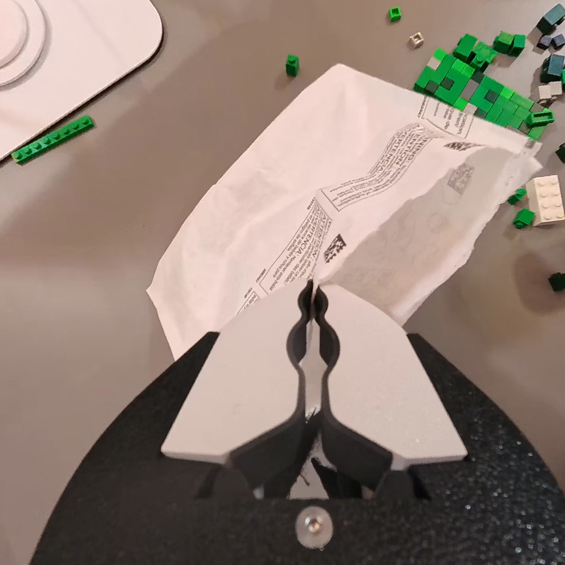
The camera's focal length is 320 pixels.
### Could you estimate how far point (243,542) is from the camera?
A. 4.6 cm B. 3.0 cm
A

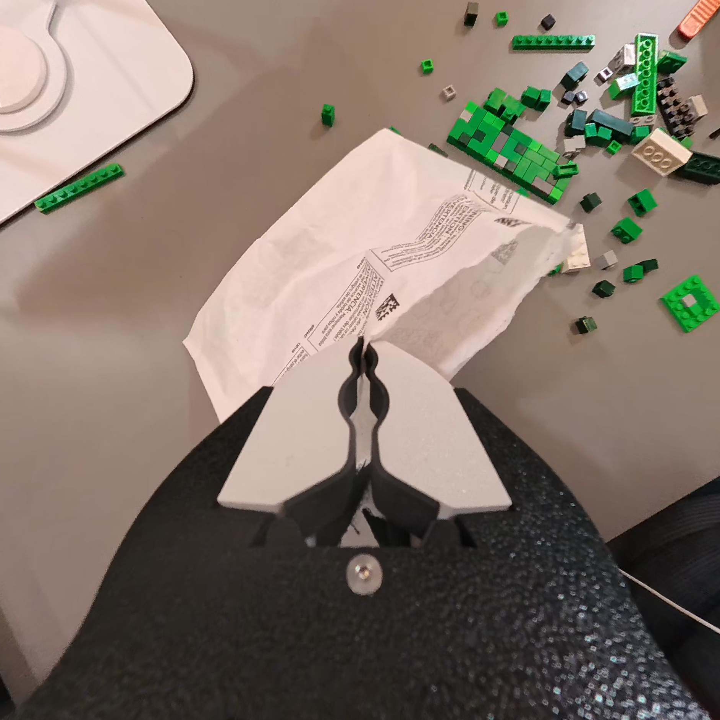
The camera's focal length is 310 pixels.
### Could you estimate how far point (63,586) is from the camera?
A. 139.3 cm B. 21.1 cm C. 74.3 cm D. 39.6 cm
B

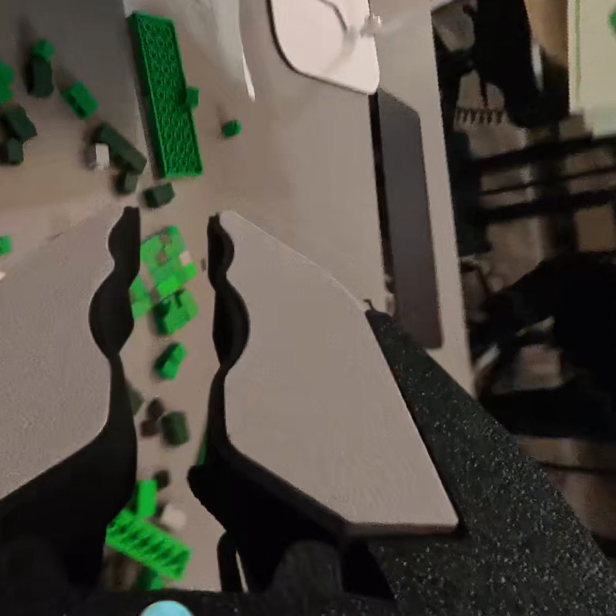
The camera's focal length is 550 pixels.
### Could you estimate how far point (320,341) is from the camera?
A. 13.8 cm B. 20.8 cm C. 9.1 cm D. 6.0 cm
C

